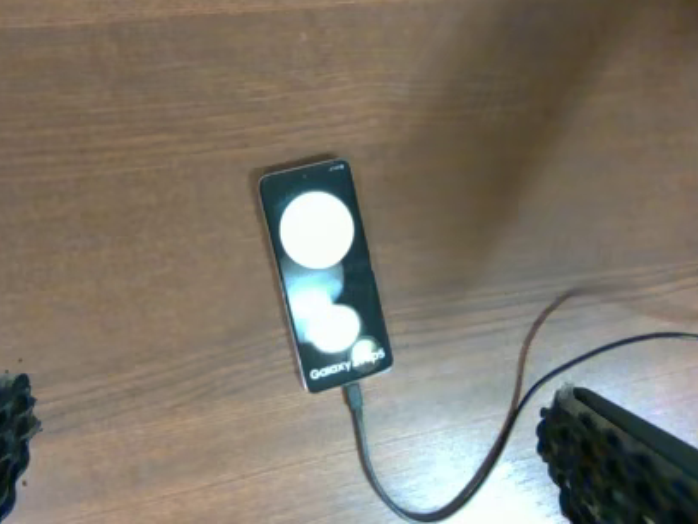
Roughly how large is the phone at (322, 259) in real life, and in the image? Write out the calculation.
Physical size ≈ 16.3 cm
Endpoints: (301, 167), (350, 381)
Size in the image = √((350 - 301)² + (381 - 167)²) = 220 px
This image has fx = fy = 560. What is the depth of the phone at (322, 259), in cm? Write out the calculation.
Distance from the camera = focal length · physical size / size in the image = 560 · 16.3 / 220 = 41.5 cm
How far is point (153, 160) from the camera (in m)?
0.390
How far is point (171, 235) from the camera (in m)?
0.393
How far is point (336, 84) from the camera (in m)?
0.423
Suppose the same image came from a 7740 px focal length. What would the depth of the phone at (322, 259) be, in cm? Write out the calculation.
Distance from the camera = focal length · physical size / size in the image = 7740 · 16.3 / 220 = 573.5 cm
